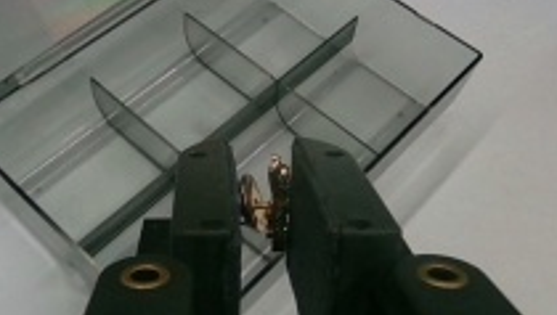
real distance the spot at pixel (99, 80) to the spot at pixel (131, 221)	7cm
line length the spot at pixel (515, 93) to the spot at pixel (324, 51)	11cm
estimated 3D distance, the spot at pixel (433, 72) to the spot at pixel (502, 83)	6cm
depth to the spot at pixel (502, 83)	32cm
the spot at pixel (30, 308) camera distance	22cm
depth at the spot at pixel (433, 72)	28cm
sensor-to-spot at pixel (99, 80) distance	26cm
